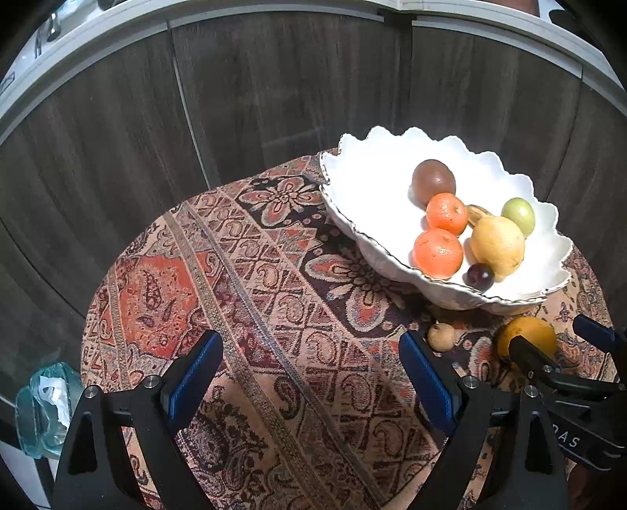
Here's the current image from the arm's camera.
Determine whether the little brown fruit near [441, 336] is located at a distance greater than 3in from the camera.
Yes.
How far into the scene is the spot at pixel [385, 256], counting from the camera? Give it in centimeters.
13.8cm.
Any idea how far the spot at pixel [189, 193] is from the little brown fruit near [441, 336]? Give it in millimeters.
406mm.
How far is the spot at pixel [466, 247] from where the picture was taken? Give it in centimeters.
21.6cm.
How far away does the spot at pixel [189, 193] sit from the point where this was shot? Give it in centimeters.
36.2cm.
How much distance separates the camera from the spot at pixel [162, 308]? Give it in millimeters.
193mm.
